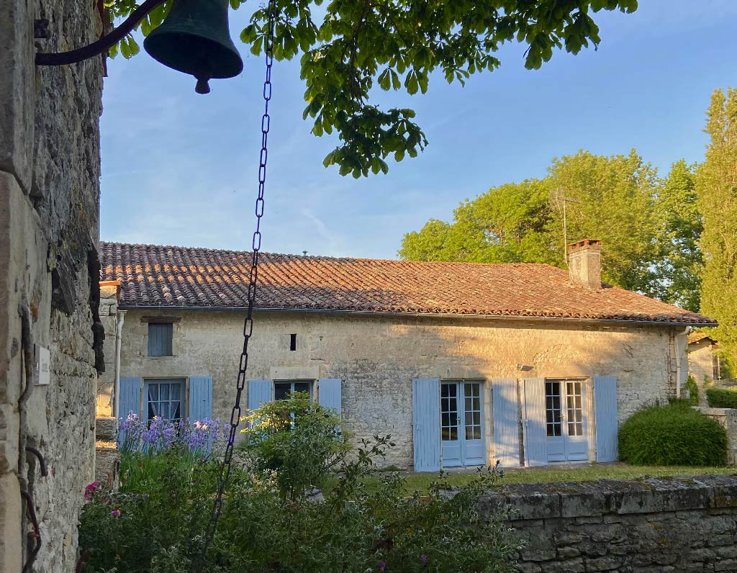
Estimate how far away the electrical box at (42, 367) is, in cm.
176.4
